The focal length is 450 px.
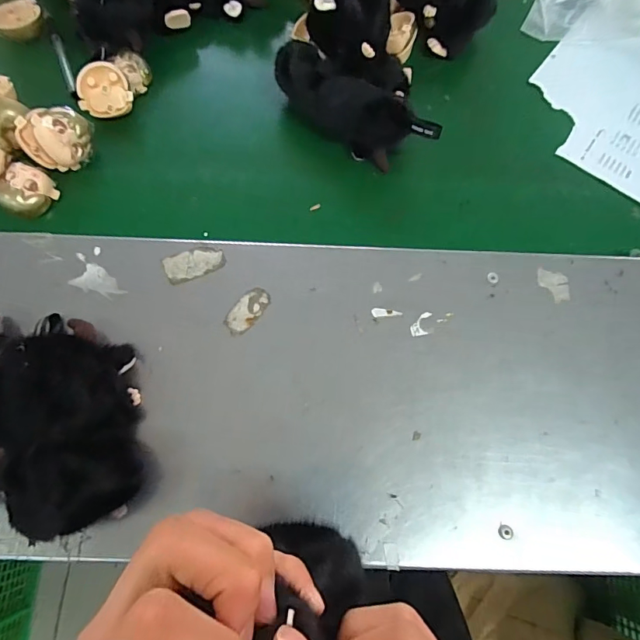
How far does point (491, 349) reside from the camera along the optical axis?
0.348 m

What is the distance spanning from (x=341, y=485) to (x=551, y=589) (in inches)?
24.71

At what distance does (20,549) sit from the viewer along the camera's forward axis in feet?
0.984

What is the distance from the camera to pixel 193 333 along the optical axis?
346mm

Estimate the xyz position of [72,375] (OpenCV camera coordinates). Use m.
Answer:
(-0.163, 0.036, 0.293)

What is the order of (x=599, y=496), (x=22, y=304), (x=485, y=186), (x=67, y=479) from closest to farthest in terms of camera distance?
(x=67, y=479)
(x=599, y=496)
(x=22, y=304)
(x=485, y=186)

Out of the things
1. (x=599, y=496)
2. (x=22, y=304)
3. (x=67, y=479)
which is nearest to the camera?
(x=67, y=479)

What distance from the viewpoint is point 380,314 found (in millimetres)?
355

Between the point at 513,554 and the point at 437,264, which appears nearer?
the point at 513,554

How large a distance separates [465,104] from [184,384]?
1.268 feet

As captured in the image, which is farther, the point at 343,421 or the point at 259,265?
the point at 259,265

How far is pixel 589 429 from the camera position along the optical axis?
13.10 inches

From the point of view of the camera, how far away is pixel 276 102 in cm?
46.7

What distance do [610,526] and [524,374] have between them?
0.115 m

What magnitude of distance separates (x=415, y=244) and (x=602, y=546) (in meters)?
0.267

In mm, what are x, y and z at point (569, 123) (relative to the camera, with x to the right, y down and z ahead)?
(255, -201, 456)

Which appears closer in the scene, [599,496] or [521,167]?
[599,496]

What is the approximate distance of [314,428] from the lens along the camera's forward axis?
0.326m

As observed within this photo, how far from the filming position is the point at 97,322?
0.343 meters

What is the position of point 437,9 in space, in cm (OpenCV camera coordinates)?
(11.7, -30.8, 44.3)

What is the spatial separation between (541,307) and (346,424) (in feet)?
0.610

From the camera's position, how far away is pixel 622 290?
36.7 centimetres

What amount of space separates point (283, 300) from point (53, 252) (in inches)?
7.49
